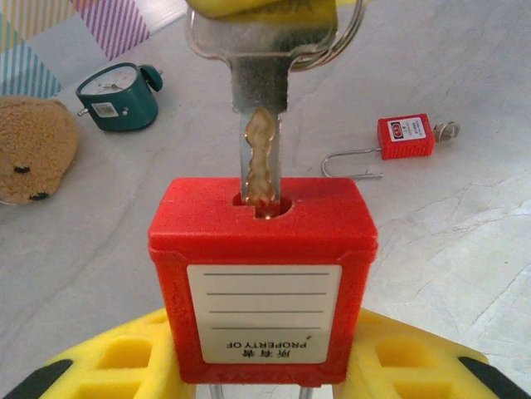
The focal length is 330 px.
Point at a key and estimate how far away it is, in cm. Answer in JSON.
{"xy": [259, 41], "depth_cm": 4.9}
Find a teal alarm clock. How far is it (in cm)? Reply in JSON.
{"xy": [117, 96], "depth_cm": 37.9}
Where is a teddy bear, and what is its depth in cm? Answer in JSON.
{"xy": [39, 130], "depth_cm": 34.4}
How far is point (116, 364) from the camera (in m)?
0.07
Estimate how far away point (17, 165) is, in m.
0.34
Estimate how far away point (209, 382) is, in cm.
7.2
